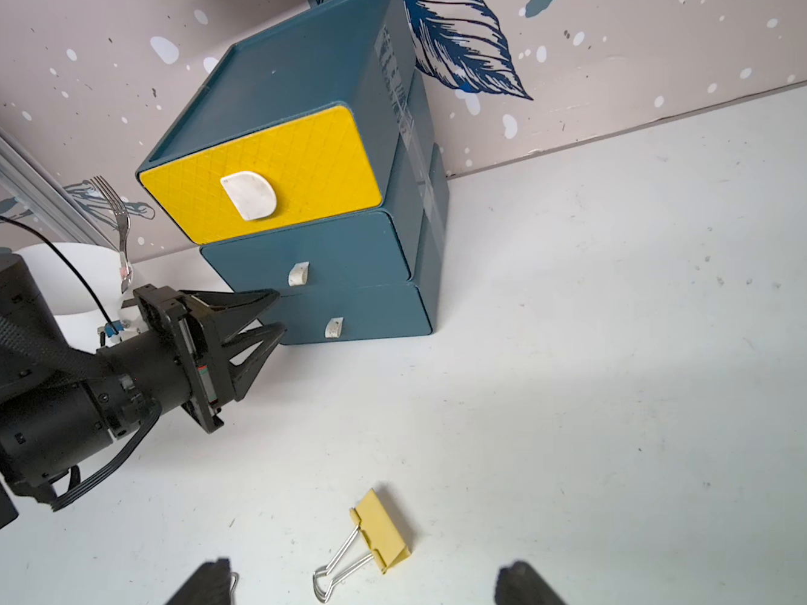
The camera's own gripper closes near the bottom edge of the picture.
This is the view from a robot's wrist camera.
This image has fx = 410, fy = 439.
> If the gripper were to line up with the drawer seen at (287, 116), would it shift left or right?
Left.
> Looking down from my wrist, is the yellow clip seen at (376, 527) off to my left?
Nope.
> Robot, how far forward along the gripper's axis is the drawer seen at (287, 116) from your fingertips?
23.3 cm.
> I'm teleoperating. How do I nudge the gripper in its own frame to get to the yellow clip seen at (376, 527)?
1.0 cm right, then 16.6 cm down, then 16.0 cm forward.
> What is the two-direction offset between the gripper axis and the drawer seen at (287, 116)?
5.0 cm left, then 9.5 cm up.
